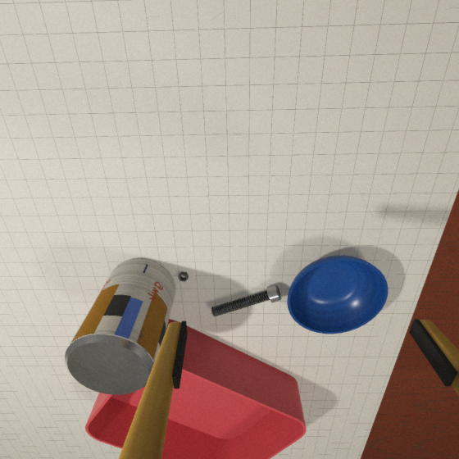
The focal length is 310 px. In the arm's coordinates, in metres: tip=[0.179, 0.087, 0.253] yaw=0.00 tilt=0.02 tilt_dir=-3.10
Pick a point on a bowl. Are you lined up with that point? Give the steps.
Bowl: at (337, 294)
Where the gripper would land: (268, 195)
Gap right in the image ≈ 0.083 m
Gap up in the image ≈ -0.119 m
Image right, in the arm's axes = (cos(yaw), sin(yaw)) = (cos(0.00), sin(0.00)) = (1.000, 0.000)
Image up, in the arm's axes = (-sin(yaw), cos(yaw)) = (0.000, 1.000)
Move = gap right * image right + gap up * image up = 0.083 * (1.000, 0.000) + (-0.119) * (0.000, 1.000) = (0.083, -0.119) m
Target = tip + move = (0.179, 0.087) + (0.083, -0.119) = (0.262, -0.032) m
Distance to move = sqrt(0.083^2 + (-0.119)^2) = 0.145 m
Lined up (within 0.02 m)? 0.145 >= 0.02, so no
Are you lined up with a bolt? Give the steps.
Bolt: at (247, 301)
Where the gripper would land: (268, 195)
Gap right in the image ≈ -0.017 m
Gap up in the image ≈ -0.122 m
Image right, in the arm's axes = (cos(yaw), sin(yaw)) = (cos(0.00), sin(0.00)) = (1.000, 0.000)
Image up, in the arm's axes = (-sin(yaw), cos(yaw)) = (0.000, 1.000)
Move = gap right * image right + gap up * image up = -0.017 * (1.000, 0.000) + (-0.122) * (0.000, 1.000) = (-0.017, -0.122) m
Target = tip + move = (0.179, 0.087) + (-0.017, -0.122) = (0.162, -0.035) m
Distance to move = sqrt((-0.017)^2 + (-0.122)^2) = 0.123 m
Lined up (within 0.02 m)? 0.123 >= 0.02, so no
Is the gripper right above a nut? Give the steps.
Nut: at (182, 278)
Where the gripper would land: (268, 195)
Gap right in the image ≈ -0.090 m
Gap up in the image ≈ -0.099 m
Image right, in the arm's axes = (cos(yaw), sin(yaw)) = (cos(0.00), sin(0.00)) = (1.000, 0.000)
Image up, in the arm's axes = (-sin(yaw), cos(yaw)) = (0.000, 1.000)
Move = gap right * image right + gap up * image up = -0.090 * (1.000, 0.000) + (-0.099) * (0.000, 1.000) = (-0.090, -0.099) m
Target = tip + move = (0.179, 0.087) + (-0.090, -0.099) = (0.089, -0.012) m
Distance to move = sqrt((-0.090)^2 + (-0.099)^2) = 0.134 m
Lined up (within 0.02 m)? 0.134 >= 0.02, so no
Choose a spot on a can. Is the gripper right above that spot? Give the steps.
Can: at (123, 329)
Where the gripper would land: (268, 195)
Gap right in the image ≈ -0.120 m
Gap up in the image ≈ -0.074 m
Image right, in the arm's axes = (cos(yaw), sin(yaw)) = (cos(0.00), sin(0.00)) = (1.000, 0.000)
Image up, in the arm's axes = (-sin(yaw), cos(yaw)) = (0.000, 1.000)
Move = gap right * image right + gap up * image up = -0.120 * (1.000, 0.000) + (-0.074) * (0.000, 1.000) = (-0.120, -0.074) m
Target = tip + move = (0.179, 0.087) + (-0.120, -0.074) = (0.059, 0.013) m
Distance to move = sqrt((-0.120)^2 + (-0.074)^2) = 0.141 m
Lined up (within 0.02 m)? 0.141 >= 0.02, so no
